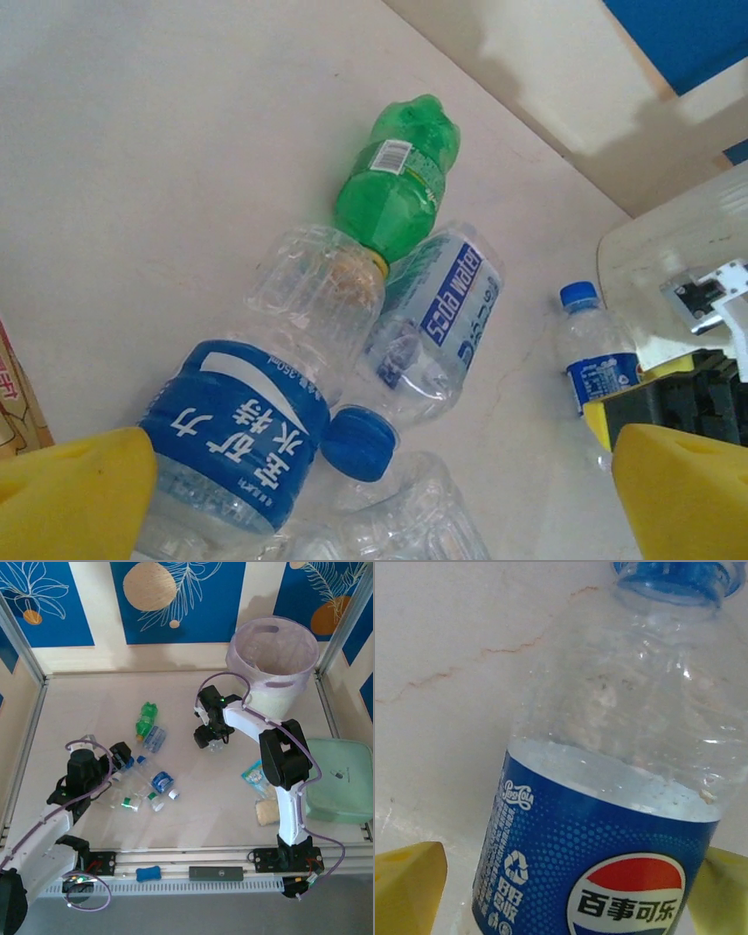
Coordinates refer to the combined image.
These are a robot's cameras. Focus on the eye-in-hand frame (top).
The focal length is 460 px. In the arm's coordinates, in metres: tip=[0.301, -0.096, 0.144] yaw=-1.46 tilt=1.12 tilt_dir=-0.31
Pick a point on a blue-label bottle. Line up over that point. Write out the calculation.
Blue-label bottle: at (234, 449)
Where the gripper would land: (241, 479)
Gap right in the image ≈ -0.004 m
Gap up in the image ≈ 0.009 m
Image right, in the arm's axes = (cos(yaw), sin(yaw)) = (cos(-1.46), sin(-1.46)) = (0.111, -0.994)
Image up, in the arm's axes = (-sin(yaw), cos(yaw)) = (0.994, 0.111)
Move = gap right × image right + gap up × image up = -0.004 × (0.111, -0.994) + 0.009 × (0.994, 0.111) = (0.009, 0.005) m
New position = tip + move = (0.301, -0.096) + (0.009, 0.005) = (0.310, -0.091) m
Distance to move = √(0.009² + 0.005²) = 0.010 m
Lined up to begin with (within 0.02 m)? 0.010 < 0.02, so yes
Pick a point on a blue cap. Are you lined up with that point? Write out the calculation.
Blue cap: at (359, 443)
Where the gripper would land: (241, 479)
Gap right in the image ≈ 0.062 m
Gap up in the image ≈ 0.020 m
Image right, in the arm's axes = (cos(yaw), sin(yaw)) = (cos(-1.46), sin(-1.46)) = (0.111, -0.994)
Image up, in the arm's axes = (-sin(yaw), cos(yaw)) = (0.994, 0.111)
Move = gap right × image right + gap up × image up = 0.062 × (0.111, -0.994) + 0.020 × (0.994, 0.111) = (0.027, -0.059) m
New position = tip + move = (0.301, -0.096) + (0.027, -0.059) = (0.328, -0.155) m
Distance to move = √(0.027² + (-0.059)²) = 0.065 m
Lined up (within 0.02 m)? 0.065 ≥ 0.02, so no
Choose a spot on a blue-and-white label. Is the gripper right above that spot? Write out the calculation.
Blue-and-white label: at (439, 321)
Where the gripper would land: (241, 479)
Gap right in the image ≈ 0.096 m
Gap up in the image ≈ 0.081 m
Image right, in the arm's axes = (cos(yaw), sin(yaw)) = (cos(-1.46), sin(-1.46)) = (0.111, -0.994)
Image up, in the arm's axes = (-sin(yaw), cos(yaw)) = (0.994, 0.111)
Move = gap right × image right + gap up × image up = 0.096 × (0.111, -0.994) + 0.081 × (0.994, 0.111) = (0.091, -0.086) m
New position = tip + move = (0.301, -0.096) + (0.091, -0.086) = (0.392, -0.182) m
Distance to move = √(0.091² + (-0.086)²) = 0.125 m
Lined up (within 0.02 m)? 0.125 ≥ 0.02, so no
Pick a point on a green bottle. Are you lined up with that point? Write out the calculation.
Green bottle: at (397, 176)
Where the gripper would land: (241, 479)
Gap right in the image ≈ 0.069 m
Gap up in the image ≈ 0.161 m
Image right, in the arm's axes = (cos(yaw), sin(yaw)) = (cos(-1.46), sin(-1.46)) = (0.111, -0.994)
Image up, in the arm's axes = (-sin(yaw), cos(yaw)) = (0.994, 0.111)
Move = gap right × image right + gap up × image up = 0.069 × (0.111, -0.994) + 0.161 × (0.994, 0.111) = (0.168, -0.051) m
New position = tip + move = (0.301, -0.096) + (0.168, -0.051) = (0.469, -0.147) m
Distance to move = √(0.168² + (-0.051)²) = 0.176 m
Lined up (within 0.02 m)? 0.176 ≥ 0.02, so no
